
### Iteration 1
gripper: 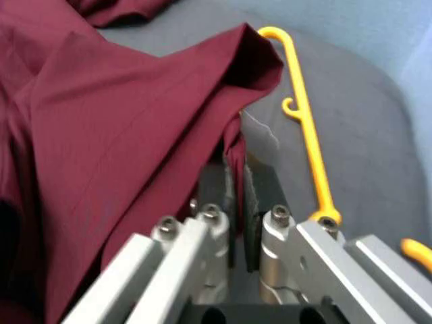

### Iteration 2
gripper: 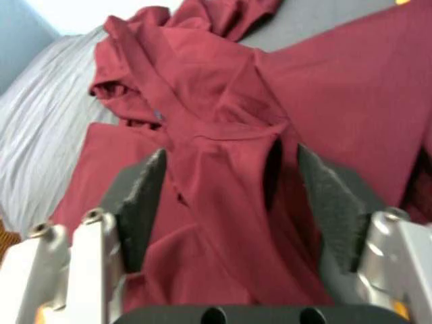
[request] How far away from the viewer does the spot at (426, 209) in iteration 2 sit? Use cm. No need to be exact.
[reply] 13 centimeters from the camera.
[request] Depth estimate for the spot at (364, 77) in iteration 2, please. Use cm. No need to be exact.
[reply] Maybe 16 centimeters.
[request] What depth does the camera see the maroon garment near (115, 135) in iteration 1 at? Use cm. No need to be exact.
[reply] The maroon garment near (115, 135) in iteration 1 sits about 16 centimeters away.
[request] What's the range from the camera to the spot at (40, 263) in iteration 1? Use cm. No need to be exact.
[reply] Roughly 15 centimeters.
